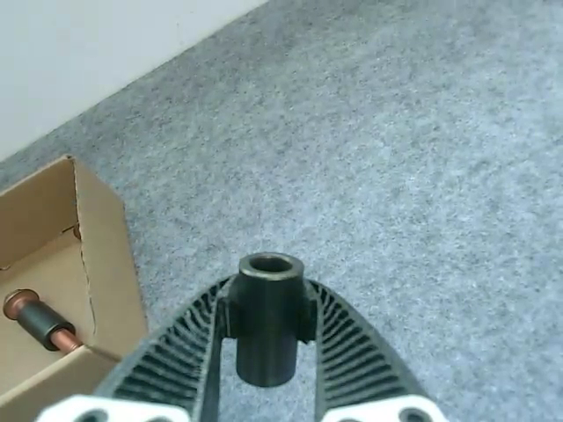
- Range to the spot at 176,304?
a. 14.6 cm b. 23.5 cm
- b
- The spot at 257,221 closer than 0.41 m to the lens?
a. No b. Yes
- b
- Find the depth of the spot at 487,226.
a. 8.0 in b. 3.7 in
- a
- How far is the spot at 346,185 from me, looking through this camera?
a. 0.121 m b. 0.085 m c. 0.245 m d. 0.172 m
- c
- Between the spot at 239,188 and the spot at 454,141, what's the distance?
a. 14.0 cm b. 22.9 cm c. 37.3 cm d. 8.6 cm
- a
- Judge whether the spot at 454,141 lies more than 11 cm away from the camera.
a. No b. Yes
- b
